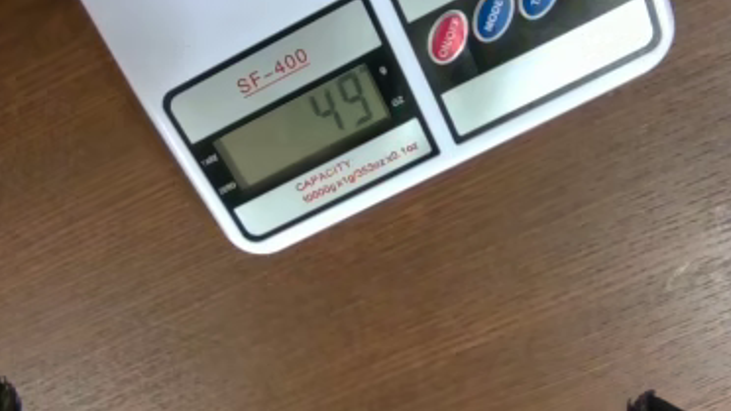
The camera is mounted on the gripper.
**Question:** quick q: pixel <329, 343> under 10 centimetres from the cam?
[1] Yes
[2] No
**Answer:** 2

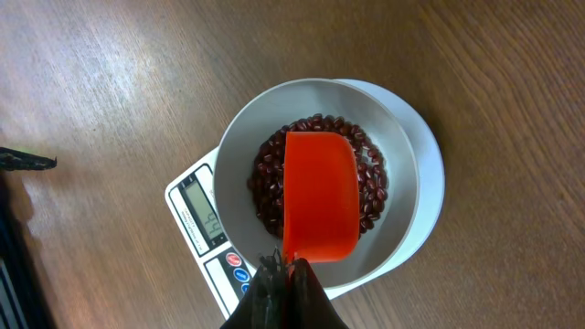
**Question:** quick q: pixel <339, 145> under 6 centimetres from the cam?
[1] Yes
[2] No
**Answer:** 2

